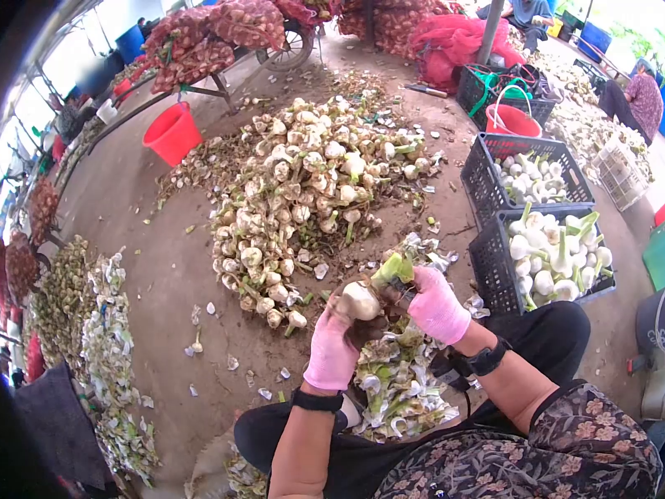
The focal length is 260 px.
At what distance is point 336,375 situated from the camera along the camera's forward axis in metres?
0.281

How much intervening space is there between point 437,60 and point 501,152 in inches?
30.02

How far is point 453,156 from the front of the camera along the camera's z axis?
90.7 cm

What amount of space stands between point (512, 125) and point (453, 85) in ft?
1.397

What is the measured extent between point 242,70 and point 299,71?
53.9 cm

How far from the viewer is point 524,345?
1.157 ft

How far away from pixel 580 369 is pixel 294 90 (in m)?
1.955

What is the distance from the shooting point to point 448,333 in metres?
0.259

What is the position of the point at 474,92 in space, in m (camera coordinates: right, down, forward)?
(0.657, -0.771, 0.919)

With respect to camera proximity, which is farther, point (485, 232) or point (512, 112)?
point (512, 112)

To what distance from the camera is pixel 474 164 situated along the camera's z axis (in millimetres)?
744

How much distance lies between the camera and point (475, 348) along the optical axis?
26.0cm

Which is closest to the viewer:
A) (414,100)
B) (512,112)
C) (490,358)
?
(490,358)

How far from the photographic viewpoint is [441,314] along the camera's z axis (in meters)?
0.262

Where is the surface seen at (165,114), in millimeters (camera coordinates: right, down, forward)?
(-869, -654, 941)

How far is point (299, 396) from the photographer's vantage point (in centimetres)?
27.6

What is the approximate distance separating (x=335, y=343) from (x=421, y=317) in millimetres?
103

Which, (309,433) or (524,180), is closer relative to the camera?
(309,433)

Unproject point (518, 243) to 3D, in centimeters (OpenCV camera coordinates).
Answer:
(43.0, -1.4, 48.2)

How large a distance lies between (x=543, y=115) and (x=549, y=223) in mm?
855

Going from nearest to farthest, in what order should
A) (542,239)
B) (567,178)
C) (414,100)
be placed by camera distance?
(542,239) < (567,178) < (414,100)

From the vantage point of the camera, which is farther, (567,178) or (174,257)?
(174,257)

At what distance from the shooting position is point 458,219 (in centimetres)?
80.5
